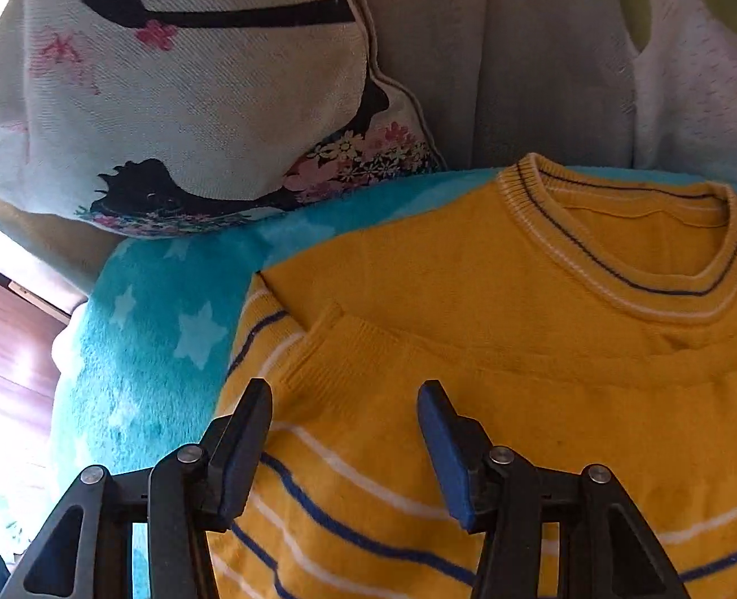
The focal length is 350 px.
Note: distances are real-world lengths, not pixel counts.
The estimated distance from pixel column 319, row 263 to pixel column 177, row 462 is one hundred forty-three millimetres.
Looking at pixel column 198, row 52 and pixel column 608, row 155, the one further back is pixel column 608, row 155.
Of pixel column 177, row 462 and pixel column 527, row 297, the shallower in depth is pixel column 177, row 462.
